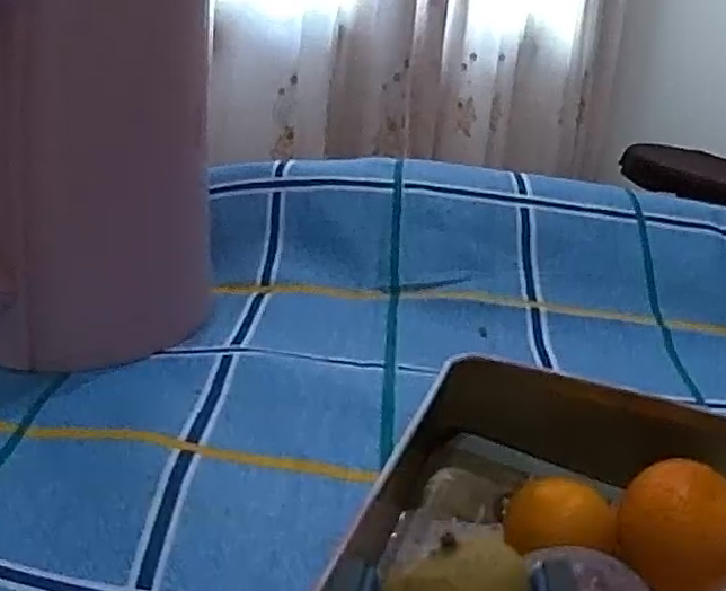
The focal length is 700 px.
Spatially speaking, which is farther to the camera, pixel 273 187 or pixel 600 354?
pixel 273 187

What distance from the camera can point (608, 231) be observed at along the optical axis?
411 mm

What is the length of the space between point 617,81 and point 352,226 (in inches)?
94.36

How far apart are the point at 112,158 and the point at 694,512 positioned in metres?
0.271

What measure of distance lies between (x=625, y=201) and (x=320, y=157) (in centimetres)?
99.6

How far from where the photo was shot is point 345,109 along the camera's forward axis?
140.9 centimetres

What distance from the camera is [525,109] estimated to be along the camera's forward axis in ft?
6.727

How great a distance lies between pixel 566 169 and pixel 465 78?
2.323 ft

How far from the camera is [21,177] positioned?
0.904 feet

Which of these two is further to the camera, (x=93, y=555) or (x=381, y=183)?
(x=381, y=183)

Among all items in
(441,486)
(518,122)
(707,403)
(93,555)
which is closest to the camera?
(93,555)

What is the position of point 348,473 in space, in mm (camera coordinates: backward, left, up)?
(-248, 6, -65)

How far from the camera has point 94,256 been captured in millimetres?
300

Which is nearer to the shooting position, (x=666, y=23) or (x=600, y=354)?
(x=600, y=354)

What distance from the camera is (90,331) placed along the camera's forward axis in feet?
1.009

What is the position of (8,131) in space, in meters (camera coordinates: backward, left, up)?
(-0.267, 0.155, 0.076)

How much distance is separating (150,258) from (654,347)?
26.8cm

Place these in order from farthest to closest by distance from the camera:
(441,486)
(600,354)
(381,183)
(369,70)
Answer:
1. (369,70)
2. (381,183)
3. (600,354)
4. (441,486)

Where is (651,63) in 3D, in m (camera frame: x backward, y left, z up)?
(-2.370, -1.056, 0.923)

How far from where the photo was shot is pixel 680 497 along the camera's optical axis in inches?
7.28

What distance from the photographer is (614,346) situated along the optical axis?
35.5 cm

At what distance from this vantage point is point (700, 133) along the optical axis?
7.647ft

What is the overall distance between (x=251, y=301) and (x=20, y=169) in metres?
0.154
